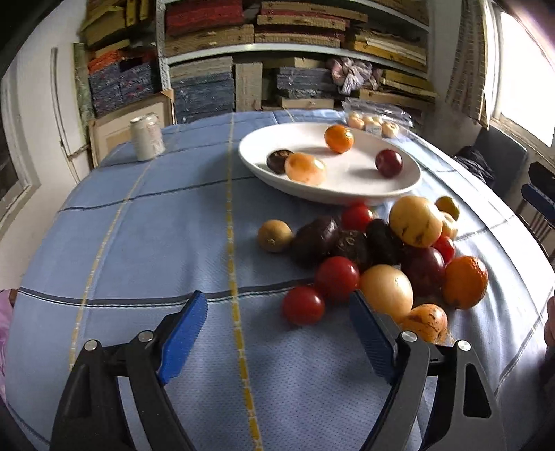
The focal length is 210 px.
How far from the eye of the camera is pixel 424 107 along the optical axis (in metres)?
1.12

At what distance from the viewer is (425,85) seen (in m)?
1.03

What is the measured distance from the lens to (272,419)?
0.297ft

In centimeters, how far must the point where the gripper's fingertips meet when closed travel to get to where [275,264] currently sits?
4.6

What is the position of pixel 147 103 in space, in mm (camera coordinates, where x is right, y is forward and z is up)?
(-795, 920, 801)

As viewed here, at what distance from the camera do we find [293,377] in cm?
11.1

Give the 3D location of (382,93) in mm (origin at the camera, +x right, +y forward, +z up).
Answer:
(679, 1045, 931)

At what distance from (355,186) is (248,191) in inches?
5.17

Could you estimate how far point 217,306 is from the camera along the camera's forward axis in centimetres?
14.7

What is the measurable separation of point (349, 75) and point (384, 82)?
262 millimetres

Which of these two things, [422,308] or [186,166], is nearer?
[422,308]

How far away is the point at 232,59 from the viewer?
972mm

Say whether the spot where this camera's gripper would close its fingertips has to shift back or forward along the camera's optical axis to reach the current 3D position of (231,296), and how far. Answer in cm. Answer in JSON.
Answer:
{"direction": "forward", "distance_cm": 2.2}

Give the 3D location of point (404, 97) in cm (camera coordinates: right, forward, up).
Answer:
(88.2, 106.4, 97.2)

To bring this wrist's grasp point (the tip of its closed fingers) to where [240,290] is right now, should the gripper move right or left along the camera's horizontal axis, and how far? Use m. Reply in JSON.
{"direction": "left", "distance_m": 0.028}

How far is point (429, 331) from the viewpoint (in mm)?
92

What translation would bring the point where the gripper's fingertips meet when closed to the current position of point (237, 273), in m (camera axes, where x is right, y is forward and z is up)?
(-0.033, 0.037, 0.005)

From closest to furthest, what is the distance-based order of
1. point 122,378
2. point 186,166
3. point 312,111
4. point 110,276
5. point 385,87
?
point 122,378, point 110,276, point 186,166, point 312,111, point 385,87

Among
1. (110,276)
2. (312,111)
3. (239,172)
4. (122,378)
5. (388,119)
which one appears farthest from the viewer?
(312,111)

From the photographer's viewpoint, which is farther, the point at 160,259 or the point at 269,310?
the point at 160,259

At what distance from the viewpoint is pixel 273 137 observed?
1.078 ft

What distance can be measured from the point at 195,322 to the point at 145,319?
0.253 feet

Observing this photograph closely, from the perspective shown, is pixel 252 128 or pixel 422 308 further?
pixel 252 128

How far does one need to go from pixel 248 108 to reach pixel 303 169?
1.25 metres

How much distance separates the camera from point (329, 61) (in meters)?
1.06

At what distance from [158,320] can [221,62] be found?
139.0 centimetres

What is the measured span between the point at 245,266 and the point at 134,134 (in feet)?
1.17
